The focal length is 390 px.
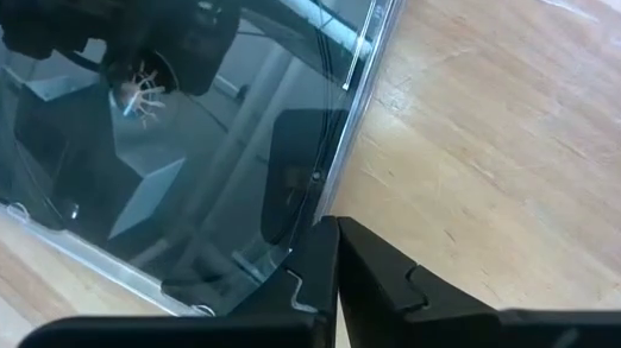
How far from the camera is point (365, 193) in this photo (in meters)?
0.104

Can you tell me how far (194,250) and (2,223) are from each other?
0.091 m

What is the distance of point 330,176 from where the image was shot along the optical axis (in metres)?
0.104

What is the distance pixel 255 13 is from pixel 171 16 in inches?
0.99

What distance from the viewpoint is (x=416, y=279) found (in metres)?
0.069

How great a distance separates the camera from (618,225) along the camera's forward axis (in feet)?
0.285

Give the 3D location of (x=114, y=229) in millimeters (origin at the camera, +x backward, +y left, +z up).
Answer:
(-132, 67, -19)

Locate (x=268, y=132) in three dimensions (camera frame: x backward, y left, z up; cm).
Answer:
(-10.6, 1.2, 1.1)

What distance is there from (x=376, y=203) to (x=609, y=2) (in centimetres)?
6.6

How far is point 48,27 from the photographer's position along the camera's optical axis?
119 millimetres

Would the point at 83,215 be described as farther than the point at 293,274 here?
Yes

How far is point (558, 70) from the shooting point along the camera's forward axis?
0.084 meters

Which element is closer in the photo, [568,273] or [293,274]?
[293,274]

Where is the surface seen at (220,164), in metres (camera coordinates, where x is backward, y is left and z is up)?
(-0.113, 0.026, 0.003)

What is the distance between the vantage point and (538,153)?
89 millimetres

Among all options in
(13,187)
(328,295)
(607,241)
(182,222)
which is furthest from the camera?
(13,187)

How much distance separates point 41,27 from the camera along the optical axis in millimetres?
120

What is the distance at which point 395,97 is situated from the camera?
0.315 feet

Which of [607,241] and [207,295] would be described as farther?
[207,295]

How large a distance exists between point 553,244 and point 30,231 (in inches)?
6.90

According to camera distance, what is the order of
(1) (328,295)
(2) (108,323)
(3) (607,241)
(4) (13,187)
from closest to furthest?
(2) (108,323)
(1) (328,295)
(3) (607,241)
(4) (13,187)

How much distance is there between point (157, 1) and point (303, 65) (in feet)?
0.151

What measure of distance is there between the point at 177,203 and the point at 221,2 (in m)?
0.061
